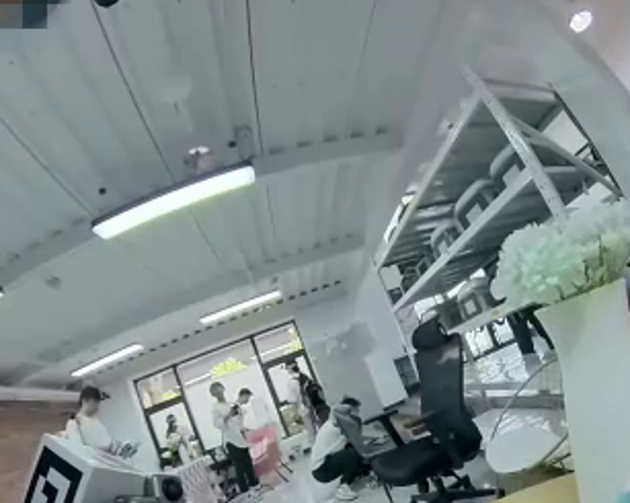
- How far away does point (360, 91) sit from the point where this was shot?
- 2.45 metres.
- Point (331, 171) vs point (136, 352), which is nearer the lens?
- Point (331, 171).
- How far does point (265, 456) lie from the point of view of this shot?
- 3.60 metres.
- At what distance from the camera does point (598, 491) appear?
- 0.13 metres.
